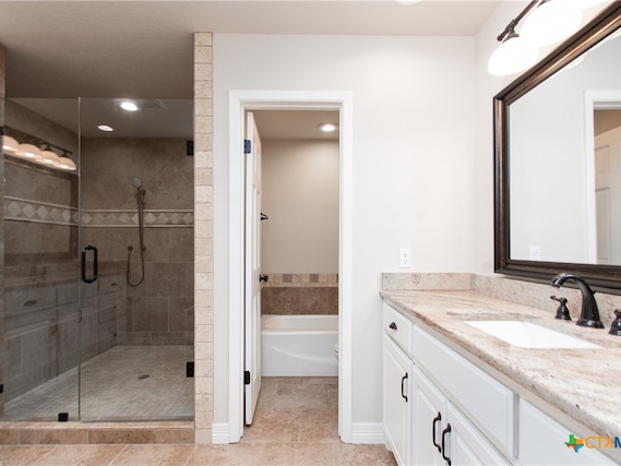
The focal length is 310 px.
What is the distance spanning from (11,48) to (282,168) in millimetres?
2282

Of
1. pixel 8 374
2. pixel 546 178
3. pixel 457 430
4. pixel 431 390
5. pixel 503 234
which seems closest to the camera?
pixel 457 430

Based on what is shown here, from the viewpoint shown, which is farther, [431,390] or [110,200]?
[110,200]

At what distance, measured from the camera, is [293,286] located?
3.47 m

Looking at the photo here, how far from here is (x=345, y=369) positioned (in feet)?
6.26

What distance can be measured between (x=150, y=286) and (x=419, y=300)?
2.58m

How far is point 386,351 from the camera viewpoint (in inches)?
70.1

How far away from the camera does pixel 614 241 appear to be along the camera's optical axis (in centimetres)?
108

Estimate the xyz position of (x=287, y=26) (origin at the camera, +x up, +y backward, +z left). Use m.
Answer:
(1.21, -1.84, 0.13)

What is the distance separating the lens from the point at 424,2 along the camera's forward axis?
167 centimetres

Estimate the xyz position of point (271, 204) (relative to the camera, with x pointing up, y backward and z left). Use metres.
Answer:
(0.32, -3.57, 0.45)

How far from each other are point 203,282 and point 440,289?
4.70 feet

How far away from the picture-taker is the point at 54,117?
2.38m

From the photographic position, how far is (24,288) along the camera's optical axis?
2330mm

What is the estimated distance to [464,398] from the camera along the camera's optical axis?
0.94 meters

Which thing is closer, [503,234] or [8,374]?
[503,234]

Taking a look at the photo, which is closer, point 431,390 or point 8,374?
point 431,390

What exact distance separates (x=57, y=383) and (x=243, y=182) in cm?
226

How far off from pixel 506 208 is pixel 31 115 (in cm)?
322

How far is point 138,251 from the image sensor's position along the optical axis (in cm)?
311

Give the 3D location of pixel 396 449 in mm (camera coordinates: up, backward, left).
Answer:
(-1068, -1551, -426)

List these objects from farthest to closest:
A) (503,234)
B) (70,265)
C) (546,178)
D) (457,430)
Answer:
(70,265), (503,234), (546,178), (457,430)

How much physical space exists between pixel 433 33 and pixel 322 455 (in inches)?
101
